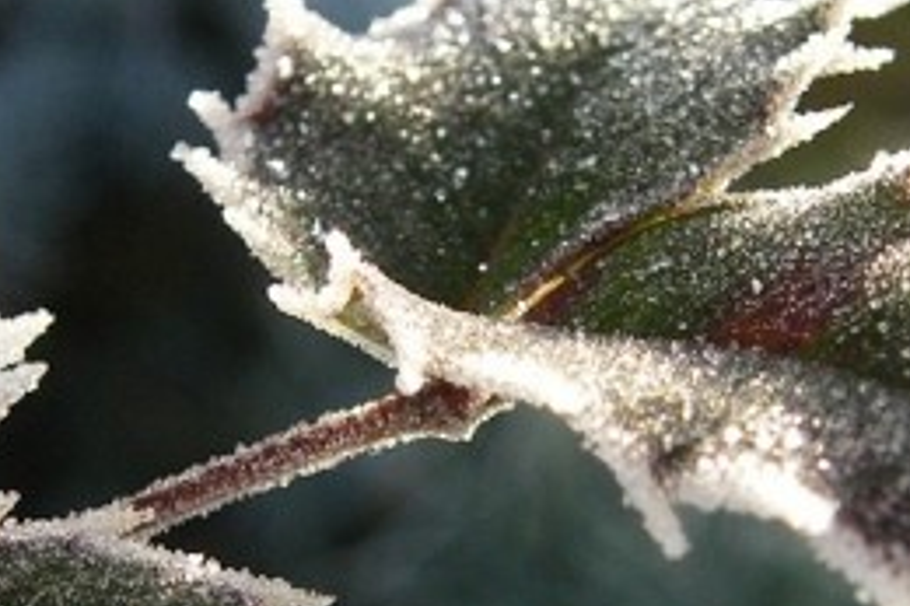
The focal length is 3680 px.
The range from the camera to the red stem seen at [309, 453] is 14 cm.
